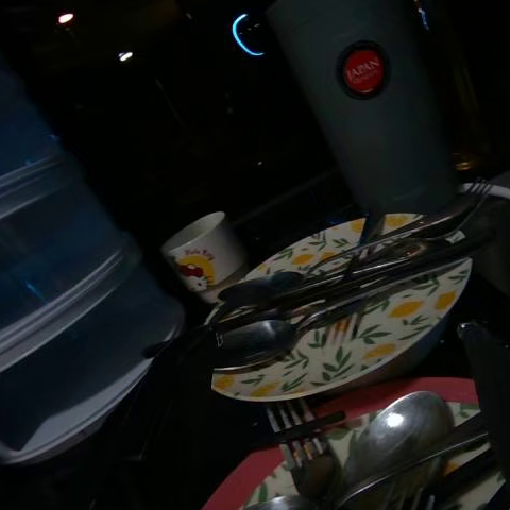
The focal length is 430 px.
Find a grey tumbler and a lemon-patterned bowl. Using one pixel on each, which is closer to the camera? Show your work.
Grey tumbler: pixel (362, 96), depth ≈ 37.5 cm
Lemon-patterned bowl: pixel (417, 318), depth ≈ 22.2 cm
Depths: 22.2 < 37.5
Answer: lemon-patterned bowl
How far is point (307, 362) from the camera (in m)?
0.23
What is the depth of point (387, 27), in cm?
35.8
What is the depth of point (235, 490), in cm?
21.5
